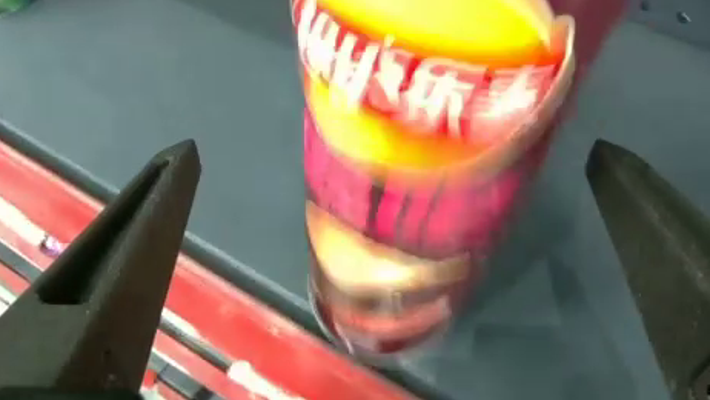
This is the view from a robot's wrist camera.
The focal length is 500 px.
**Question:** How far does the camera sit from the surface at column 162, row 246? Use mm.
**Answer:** 103 mm, roughly.

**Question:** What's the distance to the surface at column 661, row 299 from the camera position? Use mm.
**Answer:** Estimated at 96 mm.

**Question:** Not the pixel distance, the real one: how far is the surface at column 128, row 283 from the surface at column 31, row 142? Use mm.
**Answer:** Looks like 221 mm.

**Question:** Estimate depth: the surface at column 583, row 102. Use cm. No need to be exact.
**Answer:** 30 cm.

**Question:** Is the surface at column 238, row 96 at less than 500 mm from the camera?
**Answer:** Yes.

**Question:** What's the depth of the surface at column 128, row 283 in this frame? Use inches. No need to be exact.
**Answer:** 3 in.

